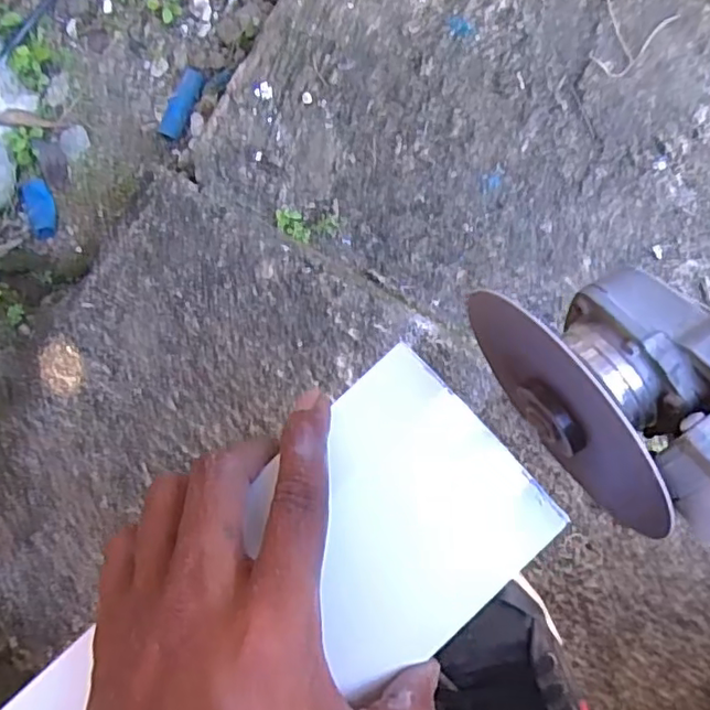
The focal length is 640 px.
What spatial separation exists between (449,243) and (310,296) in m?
0.155

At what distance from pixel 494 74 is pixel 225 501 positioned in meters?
0.462

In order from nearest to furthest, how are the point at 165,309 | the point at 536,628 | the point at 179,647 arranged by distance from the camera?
the point at 179,647, the point at 536,628, the point at 165,309

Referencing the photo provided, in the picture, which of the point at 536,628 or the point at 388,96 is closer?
the point at 536,628

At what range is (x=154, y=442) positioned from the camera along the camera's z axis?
0.463 meters

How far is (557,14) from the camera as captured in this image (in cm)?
54.1

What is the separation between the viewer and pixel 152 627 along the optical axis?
197 mm

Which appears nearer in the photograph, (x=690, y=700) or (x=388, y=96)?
(x=690, y=700)

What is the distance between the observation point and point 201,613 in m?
0.194

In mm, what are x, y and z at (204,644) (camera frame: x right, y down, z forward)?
(-44, 85, 188)

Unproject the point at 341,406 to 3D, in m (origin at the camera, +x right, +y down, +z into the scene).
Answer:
(-0.005, 0.020, 0.250)

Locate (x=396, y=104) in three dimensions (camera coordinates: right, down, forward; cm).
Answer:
(3.5, -21.4, 54.7)

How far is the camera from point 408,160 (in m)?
0.548

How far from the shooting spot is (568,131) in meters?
0.543

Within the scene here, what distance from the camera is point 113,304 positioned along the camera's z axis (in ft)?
1.511

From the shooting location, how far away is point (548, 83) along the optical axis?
0.542m

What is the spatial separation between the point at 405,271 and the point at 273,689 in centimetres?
40.6

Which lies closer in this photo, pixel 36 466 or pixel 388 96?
pixel 36 466

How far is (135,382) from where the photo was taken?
0.463 meters

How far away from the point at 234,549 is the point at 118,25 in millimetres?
564

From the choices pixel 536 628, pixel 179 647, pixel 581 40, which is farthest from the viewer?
pixel 581 40

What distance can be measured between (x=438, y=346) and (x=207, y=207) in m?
0.195

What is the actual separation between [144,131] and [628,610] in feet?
1.883
